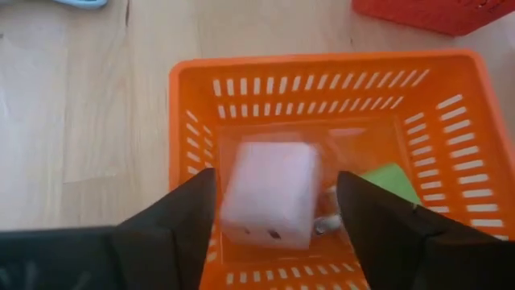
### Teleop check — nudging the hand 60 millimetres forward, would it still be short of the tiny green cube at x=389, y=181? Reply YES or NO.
NO

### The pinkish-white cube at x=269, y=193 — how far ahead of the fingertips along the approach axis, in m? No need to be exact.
Approximately 0.01 metres

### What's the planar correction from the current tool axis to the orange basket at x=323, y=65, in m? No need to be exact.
0.02 metres right, 0.05 metres up

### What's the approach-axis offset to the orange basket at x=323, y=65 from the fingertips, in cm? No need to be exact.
Approximately 4 centimetres

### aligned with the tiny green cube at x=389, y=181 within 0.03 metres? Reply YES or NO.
NO

